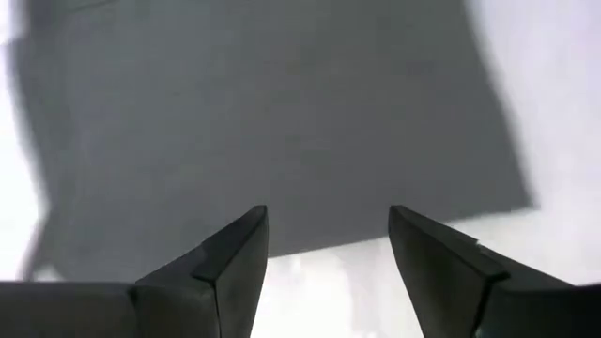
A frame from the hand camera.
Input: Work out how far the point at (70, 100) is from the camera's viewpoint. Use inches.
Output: I'd estimate 9.9 in.
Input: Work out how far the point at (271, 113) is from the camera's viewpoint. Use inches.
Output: I'd estimate 9.0 in.
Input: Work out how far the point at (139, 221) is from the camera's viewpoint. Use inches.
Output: I'd estimate 9.4 in.
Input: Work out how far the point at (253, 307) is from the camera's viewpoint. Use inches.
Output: I'd estimate 3.4 in.
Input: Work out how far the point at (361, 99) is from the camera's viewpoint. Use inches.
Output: I'd estimate 8.7 in.
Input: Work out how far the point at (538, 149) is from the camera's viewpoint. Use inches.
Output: I'd estimate 8.0 in.
